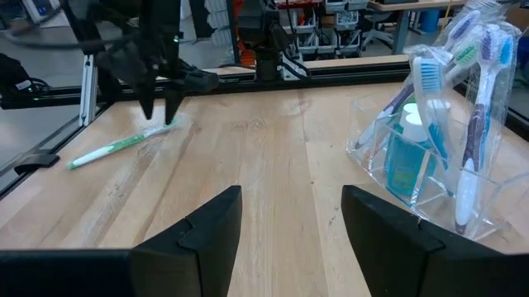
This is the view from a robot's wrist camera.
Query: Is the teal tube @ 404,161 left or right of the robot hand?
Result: Right.
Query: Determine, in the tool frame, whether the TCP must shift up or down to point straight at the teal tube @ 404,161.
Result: Down.
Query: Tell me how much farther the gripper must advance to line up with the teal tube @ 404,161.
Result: 6.4 inches.
